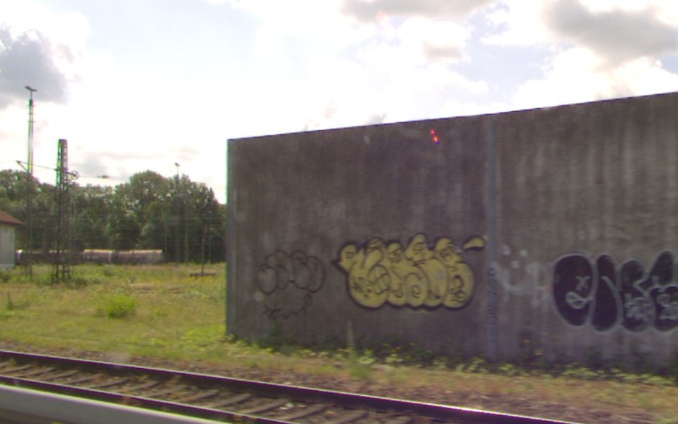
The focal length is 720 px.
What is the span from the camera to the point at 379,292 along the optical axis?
43.7 feet

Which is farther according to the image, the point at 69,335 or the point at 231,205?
the point at 69,335

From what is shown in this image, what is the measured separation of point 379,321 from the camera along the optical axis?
13303 mm

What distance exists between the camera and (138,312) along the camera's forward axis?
21.0 m

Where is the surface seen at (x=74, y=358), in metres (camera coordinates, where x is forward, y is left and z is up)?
(13.07, 4.31, -2.37)

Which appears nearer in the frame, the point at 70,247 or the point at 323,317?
the point at 323,317

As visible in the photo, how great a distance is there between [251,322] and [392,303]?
3.47 m

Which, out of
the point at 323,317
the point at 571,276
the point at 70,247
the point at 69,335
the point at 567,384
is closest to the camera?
the point at 567,384

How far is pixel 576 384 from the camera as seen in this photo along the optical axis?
9.46 metres

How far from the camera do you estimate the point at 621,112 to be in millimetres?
10536

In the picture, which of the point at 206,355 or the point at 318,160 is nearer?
the point at 206,355

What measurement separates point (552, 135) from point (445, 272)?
2961mm

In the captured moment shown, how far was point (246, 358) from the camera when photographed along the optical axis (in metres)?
12.9

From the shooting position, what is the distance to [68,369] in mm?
12276

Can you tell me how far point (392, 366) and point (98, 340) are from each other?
281 inches

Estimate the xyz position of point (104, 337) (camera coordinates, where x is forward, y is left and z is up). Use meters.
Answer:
(16.43, 4.84, -2.58)

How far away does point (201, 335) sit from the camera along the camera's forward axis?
53.6 feet

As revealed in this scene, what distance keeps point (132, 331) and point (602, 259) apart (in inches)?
439

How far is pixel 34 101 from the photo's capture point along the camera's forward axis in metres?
52.6

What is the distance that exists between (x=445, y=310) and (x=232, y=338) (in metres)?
4.92

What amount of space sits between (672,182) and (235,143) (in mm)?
9024

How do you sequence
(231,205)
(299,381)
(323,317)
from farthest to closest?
(231,205)
(323,317)
(299,381)

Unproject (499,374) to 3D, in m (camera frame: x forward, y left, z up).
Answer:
(10.73, -2.45, -2.38)
